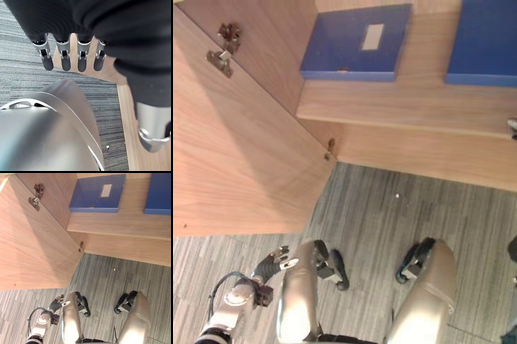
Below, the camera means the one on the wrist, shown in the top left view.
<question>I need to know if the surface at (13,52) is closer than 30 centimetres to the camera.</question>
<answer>nope</answer>
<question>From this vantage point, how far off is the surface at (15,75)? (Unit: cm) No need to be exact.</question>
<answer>approximately 48 centimetres</answer>
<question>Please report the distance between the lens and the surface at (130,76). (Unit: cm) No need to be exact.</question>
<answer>approximately 5 centimetres</answer>
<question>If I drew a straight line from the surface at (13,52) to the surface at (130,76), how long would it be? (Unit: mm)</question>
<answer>approximately 606 millimetres</answer>
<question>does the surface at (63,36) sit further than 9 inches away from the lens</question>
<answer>nope</answer>
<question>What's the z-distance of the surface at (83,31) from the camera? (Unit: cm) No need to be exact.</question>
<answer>approximately 7 centimetres</answer>
